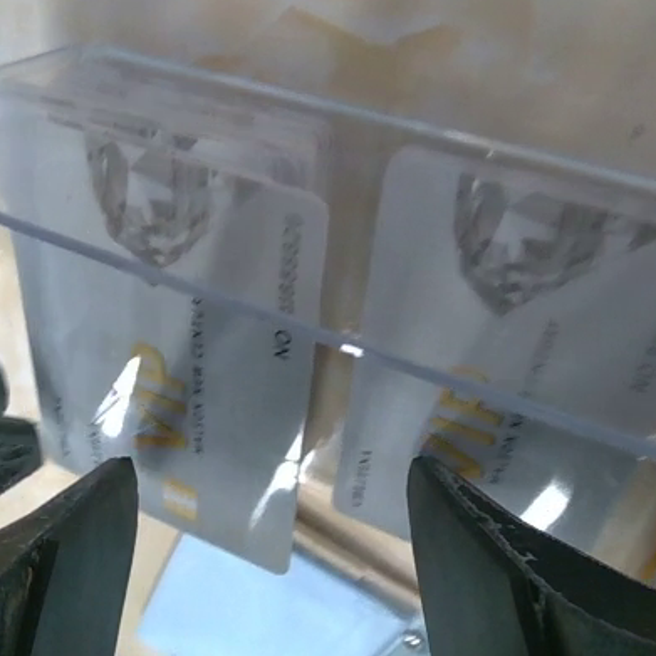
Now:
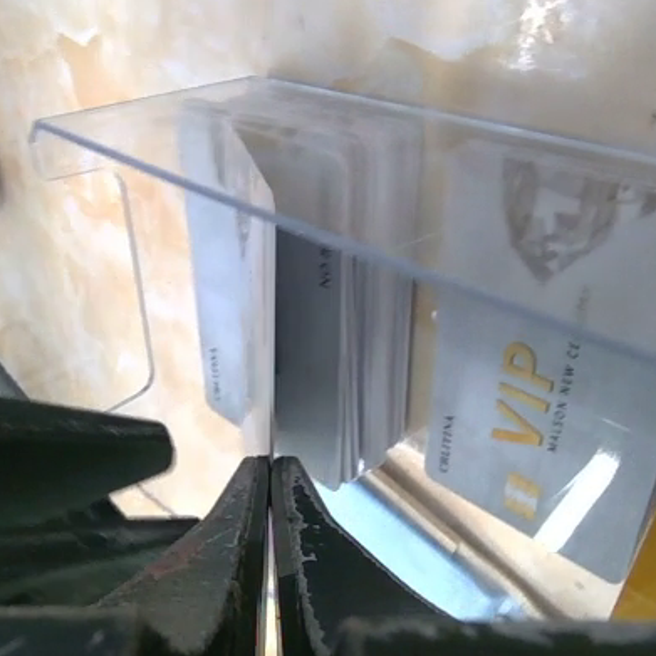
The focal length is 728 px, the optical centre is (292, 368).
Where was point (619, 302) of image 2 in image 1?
[592, 337]
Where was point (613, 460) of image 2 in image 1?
[565, 497]
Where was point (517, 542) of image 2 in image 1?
hidden
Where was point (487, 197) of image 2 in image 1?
[432, 217]
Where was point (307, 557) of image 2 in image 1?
on the gripper
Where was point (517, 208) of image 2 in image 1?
[473, 233]
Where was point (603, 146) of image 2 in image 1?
[571, 161]
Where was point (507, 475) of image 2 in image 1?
hidden
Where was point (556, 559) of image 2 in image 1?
hidden
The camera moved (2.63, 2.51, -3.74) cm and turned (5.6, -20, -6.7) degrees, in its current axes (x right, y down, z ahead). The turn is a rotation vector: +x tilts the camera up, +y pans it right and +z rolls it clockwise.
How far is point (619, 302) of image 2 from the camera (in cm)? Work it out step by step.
In image 1: (592, 337)
Lens distortion: small
Corrected for the turn = (592, 337) rotated by (-5.6, 20, 6.7) degrees = (956, 472)
Disparity in x = 956 - 619 = 337 px
Pixels from centre = 956 - 292 = 664 px
Depth = (focal length * move right - pixels from centre * move ahead) / disparity = (728 * 2.63 - 664 * (-3.74)) / 337 = (1914.64 - (-2483.36)) / 337 = 4398 / 337 = 13.1 cm
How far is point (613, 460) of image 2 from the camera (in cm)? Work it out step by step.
In image 1: (565, 497)
Lens distortion: small
Corrected for the turn = (565, 497) rotated by (-5.6, 20, 6.7) degrees = (900, 669)
Disparity in x = 900 - 613 = 287 px
Pixels from centre = 900 - 292 = 608 px
Depth = (focal length * move right - pixels from centre * move ahead) / disparity = (728 * 2.63 - 608 * (-3.74)) / 287 = (1914.64 - (-2273.92)) / 287 = 4188.56 / 287 = 14.6 cm
